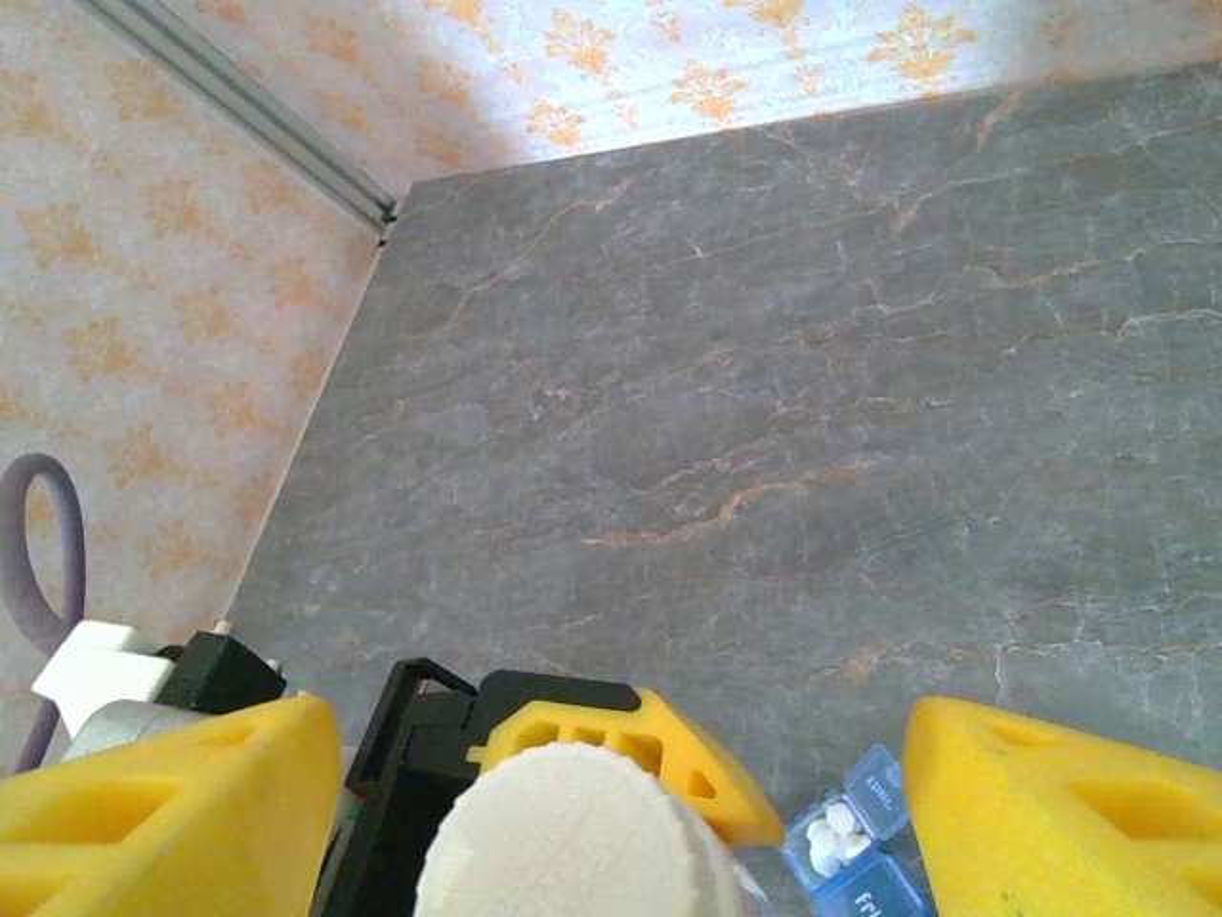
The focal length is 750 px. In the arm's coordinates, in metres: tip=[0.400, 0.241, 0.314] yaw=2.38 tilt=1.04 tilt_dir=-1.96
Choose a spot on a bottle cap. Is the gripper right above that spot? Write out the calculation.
Bottle cap: at (571, 841)
Spot straight below the gripper: (987, 806)
Error right in the image ≈ -0.014 m
Error up in the image ≈ -0.012 m
Image right, in the arm's axes = (cos(yaw), sin(yaw)) = (cos(2.38), sin(2.38)) = (-0.724, 0.690)
Image up, in the arm's axes = (-sin(yaw), cos(yaw)) = (-0.690, -0.724)
Move = error right * image right + error up * image up = -0.014 * (-0.724, 0.690) + (-0.012) * (-0.690, -0.724) = (0.018, -0.001) m
Goal = tip + move = (0.400, 0.241) + (0.018, -0.001) = (0.418, 0.240) m
Distance to move = sqrt(0.018^2 + (-0.001)^2) = 0.018 m
Lined up (within 0.02 m)? 0.018 < 0.02, so yes
